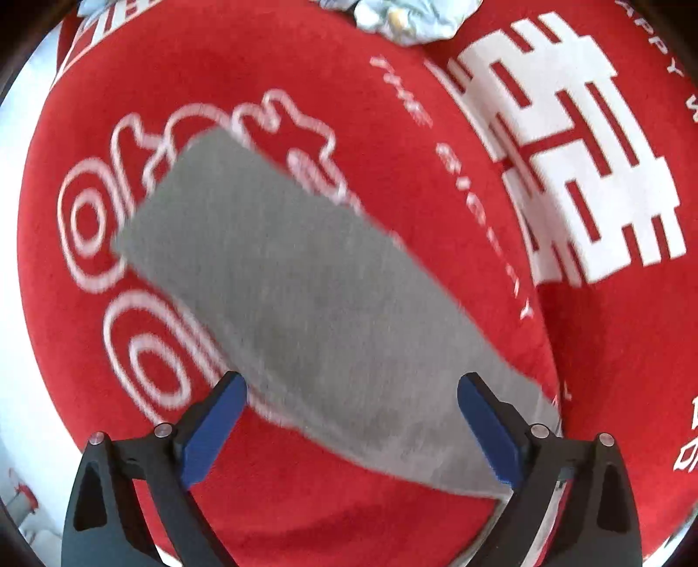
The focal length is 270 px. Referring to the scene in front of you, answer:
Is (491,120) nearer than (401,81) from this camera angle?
No

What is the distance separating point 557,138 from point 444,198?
20.8 cm

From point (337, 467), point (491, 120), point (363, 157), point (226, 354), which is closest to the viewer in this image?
point (226, 354)

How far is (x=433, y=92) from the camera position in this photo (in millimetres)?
231

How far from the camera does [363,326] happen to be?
0.456 ft

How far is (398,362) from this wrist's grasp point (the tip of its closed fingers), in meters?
0.03

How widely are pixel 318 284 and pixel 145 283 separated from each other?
0.08m

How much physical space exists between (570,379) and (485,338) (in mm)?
266

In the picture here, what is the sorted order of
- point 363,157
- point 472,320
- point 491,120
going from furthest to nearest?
point 491,120
point 472,320
point 363,157

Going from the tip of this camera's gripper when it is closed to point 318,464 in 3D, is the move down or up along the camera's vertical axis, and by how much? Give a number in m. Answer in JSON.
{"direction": "down", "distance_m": 0.052}

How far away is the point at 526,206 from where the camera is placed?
0.968 feet

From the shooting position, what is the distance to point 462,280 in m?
0.19

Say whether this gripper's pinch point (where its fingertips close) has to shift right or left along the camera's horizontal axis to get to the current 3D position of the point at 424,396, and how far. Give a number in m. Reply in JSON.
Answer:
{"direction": "right", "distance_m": 0.046}

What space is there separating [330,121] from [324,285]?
0.11m

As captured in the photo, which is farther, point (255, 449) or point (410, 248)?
point (410, 248)

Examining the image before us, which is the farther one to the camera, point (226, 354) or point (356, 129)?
point (356, 129)

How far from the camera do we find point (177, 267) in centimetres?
9.8

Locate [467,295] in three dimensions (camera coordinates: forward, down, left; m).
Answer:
(0.190, -0.002, -0.088)

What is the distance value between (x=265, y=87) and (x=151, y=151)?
8.1 cm

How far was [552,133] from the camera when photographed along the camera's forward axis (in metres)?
0.21

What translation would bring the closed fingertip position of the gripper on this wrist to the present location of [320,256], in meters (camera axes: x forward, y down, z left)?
(0.000, -0.055, 0.015)

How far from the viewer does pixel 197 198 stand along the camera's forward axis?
103mm

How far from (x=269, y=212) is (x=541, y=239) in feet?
1.14

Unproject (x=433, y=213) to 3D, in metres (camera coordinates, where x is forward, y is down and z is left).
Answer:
(0.180, -0.060, -0.059)

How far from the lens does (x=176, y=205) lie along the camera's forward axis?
3.87 inches

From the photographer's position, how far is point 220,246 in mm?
108

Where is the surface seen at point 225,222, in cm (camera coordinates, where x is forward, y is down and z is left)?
(10.9, -3.4, 5.7)
